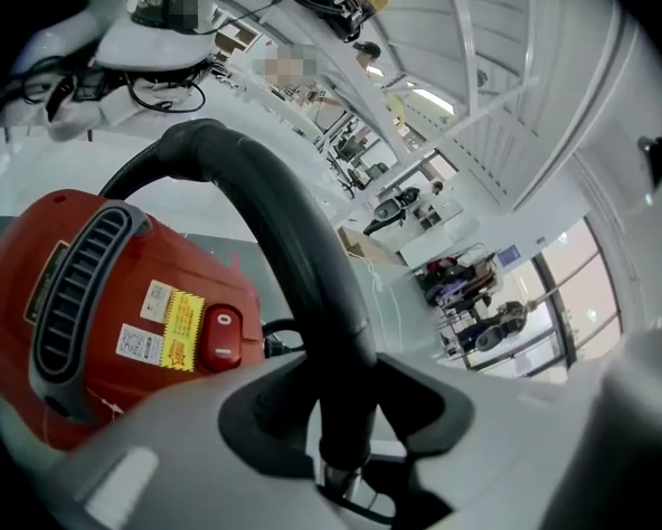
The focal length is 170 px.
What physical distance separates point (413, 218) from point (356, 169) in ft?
5.647

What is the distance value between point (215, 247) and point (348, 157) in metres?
4.546

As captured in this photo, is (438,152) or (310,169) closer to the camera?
(310,169)

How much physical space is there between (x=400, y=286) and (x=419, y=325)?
55.7 centimetres

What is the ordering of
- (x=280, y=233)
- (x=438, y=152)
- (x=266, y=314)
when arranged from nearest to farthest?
(x=280, y=233), (x=266, y=314), (x=438, y=152)

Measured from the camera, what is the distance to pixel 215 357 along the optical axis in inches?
4.20

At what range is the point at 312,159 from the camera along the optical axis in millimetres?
812

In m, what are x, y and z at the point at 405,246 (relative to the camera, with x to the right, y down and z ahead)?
(1.578, -0.400, 3.379)

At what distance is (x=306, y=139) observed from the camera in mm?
1025

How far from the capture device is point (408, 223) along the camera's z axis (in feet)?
11.100

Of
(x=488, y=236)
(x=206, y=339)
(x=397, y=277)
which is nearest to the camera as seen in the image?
(x=206, y=339)

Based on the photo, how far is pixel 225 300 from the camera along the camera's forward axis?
5.50 inches

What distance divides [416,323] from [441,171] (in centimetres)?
396.4

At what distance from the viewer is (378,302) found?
1.341 meters

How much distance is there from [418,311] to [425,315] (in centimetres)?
30.3

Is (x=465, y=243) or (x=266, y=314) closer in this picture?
(x=266, y=314)

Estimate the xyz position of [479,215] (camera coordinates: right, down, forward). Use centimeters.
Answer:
(310.9, -108.1, 275.5)

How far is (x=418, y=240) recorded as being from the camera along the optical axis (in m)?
3.235

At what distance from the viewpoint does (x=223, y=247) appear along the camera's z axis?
0.619m

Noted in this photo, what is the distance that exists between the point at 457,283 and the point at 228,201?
3570mm

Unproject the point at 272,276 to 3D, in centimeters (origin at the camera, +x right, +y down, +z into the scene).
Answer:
(-26.0, 5.1, 73.0)

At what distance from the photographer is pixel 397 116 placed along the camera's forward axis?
64.7 centimetres

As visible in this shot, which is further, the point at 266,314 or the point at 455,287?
the point at 455,287
